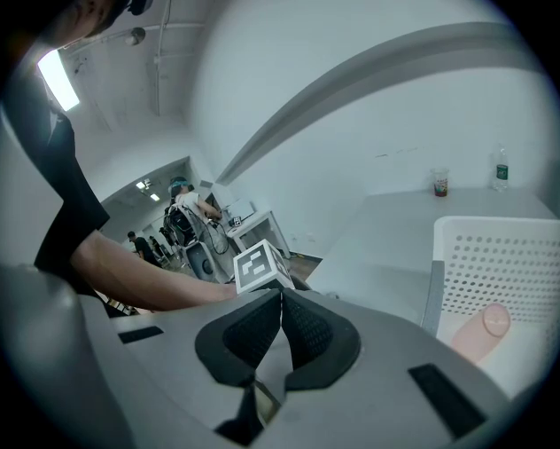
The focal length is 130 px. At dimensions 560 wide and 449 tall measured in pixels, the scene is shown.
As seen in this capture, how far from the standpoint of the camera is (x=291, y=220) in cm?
148.6

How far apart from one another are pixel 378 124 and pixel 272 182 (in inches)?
41.27

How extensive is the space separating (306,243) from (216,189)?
5.781 feet

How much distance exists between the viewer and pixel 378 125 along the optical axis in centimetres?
52.1

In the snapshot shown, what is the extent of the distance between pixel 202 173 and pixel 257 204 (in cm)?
121.1

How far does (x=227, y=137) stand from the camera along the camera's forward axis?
123.4 cm

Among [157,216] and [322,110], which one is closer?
[322,110]

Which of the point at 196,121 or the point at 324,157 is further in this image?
the point at 196,121

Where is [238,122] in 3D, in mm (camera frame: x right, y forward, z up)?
(-369, 1004, 916)

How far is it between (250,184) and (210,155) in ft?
2.722

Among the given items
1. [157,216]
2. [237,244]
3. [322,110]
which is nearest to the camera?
[322,110]

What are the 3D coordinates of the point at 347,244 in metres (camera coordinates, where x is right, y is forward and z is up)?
(0.262, 0.485, -0.077)

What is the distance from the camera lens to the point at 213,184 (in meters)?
2.167

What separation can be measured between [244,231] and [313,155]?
3.420ft

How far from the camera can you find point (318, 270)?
1.443ft

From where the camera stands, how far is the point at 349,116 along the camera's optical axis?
0.596 meters

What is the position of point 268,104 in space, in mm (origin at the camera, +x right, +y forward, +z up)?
(-81, 730, 815)

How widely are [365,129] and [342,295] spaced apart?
32.56 inches

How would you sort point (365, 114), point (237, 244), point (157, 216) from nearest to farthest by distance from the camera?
point (365, 114) → point (237, 244) → point (157, 216)

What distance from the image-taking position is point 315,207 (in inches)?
45.62

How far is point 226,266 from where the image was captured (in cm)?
148.5

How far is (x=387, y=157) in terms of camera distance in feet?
1.908

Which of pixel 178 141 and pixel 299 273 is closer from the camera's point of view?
pixel 299 273
